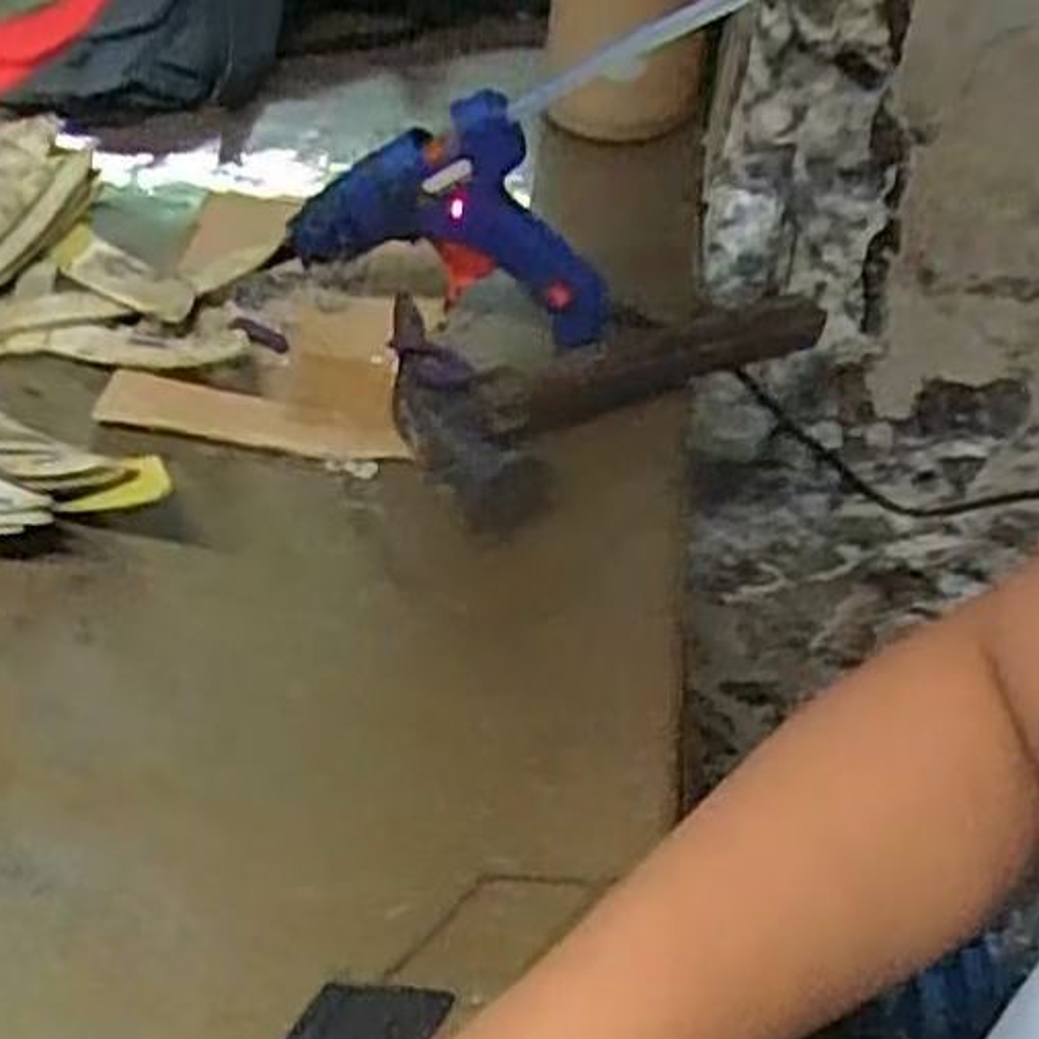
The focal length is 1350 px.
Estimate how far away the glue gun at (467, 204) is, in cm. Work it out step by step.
Edge pixels: (456, 99), (593, 342)
Actual size ~ 10.9 cm
Apparent size = sqrt((593 - 456)**2 + (342 - 99)**2) = 279 px
Depth = focal length * actual size / apparent size = 1350 * 10.9 / 279 = 52.7 cm
